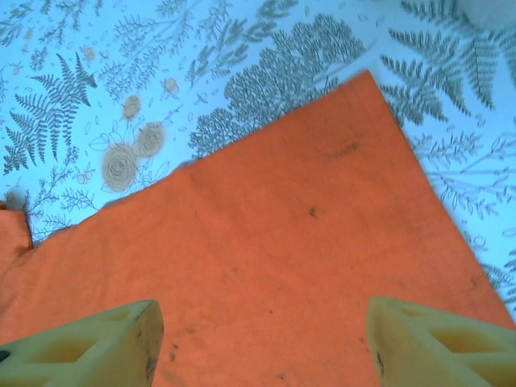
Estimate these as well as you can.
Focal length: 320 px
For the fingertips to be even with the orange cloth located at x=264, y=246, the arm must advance 13 cm.
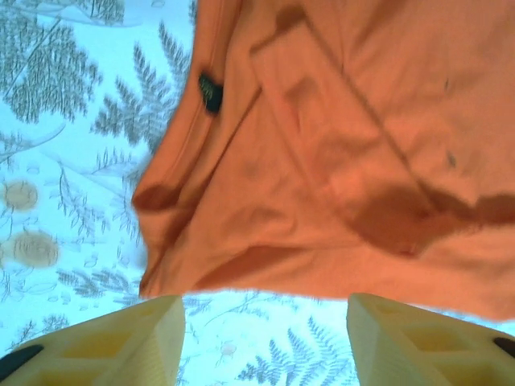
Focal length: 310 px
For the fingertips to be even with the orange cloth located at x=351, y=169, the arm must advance 11 cm.
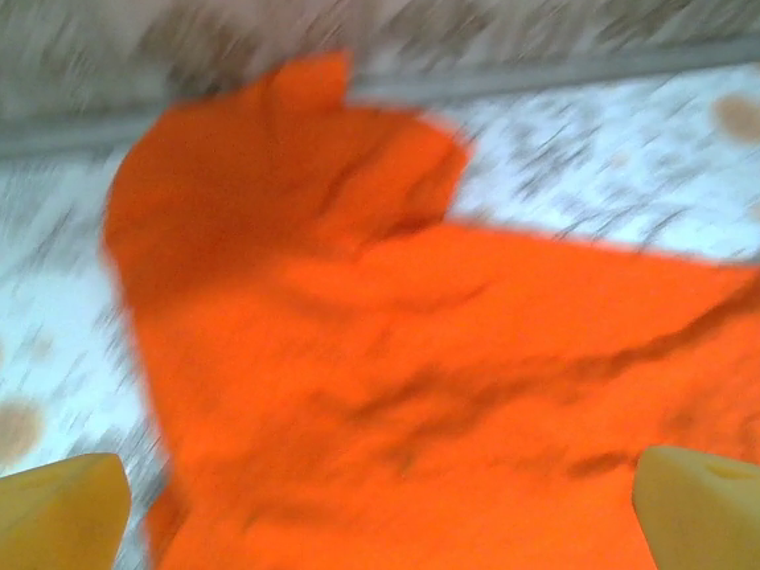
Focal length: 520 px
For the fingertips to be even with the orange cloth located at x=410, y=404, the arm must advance 13 cm.
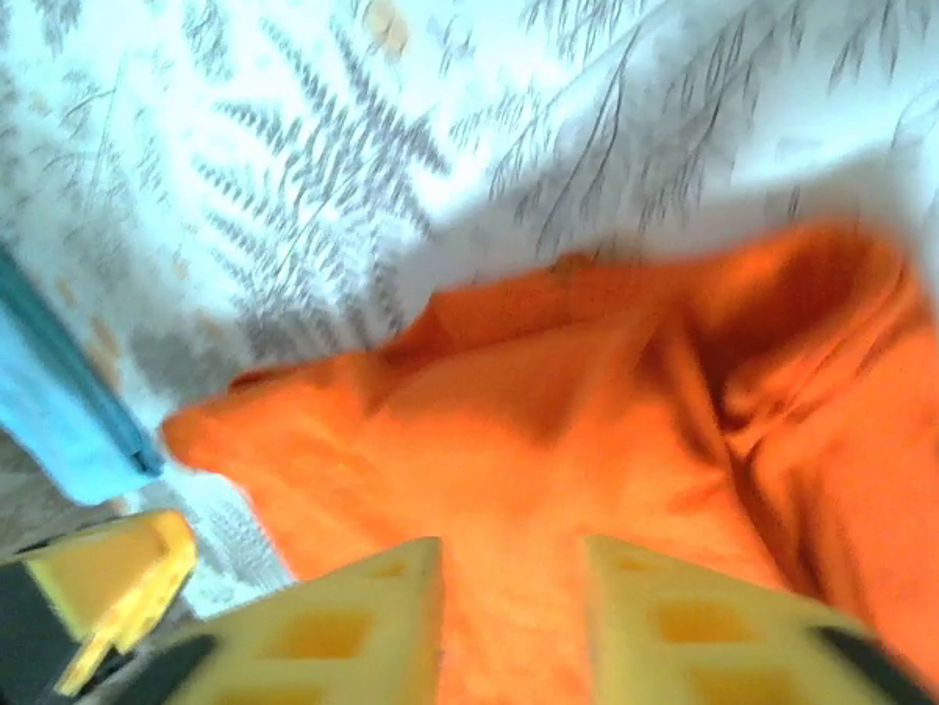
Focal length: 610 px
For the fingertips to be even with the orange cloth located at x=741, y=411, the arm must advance 3 cm.
